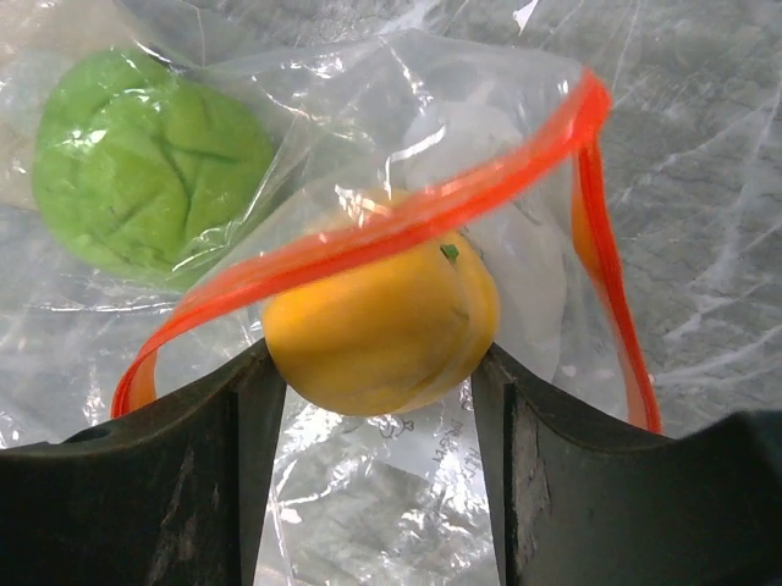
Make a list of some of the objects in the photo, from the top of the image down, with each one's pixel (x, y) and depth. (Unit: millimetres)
clear plastic zip bag: [392, 145], 163 mm
green toy lettuce: [147, 172], 132 mm

